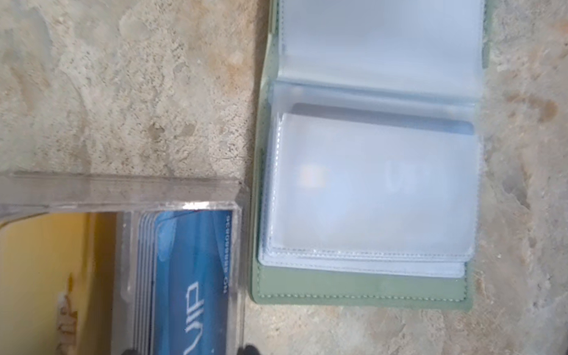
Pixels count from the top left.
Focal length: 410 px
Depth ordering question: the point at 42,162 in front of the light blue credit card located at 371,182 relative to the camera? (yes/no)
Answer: yes
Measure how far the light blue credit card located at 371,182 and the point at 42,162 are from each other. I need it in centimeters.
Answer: 13.1 cm
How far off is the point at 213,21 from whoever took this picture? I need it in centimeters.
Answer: 16.0 cm
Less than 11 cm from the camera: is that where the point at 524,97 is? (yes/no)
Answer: no
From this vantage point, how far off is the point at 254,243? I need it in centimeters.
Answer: 16.8 cm
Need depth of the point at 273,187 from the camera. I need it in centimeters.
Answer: 16.5 cm
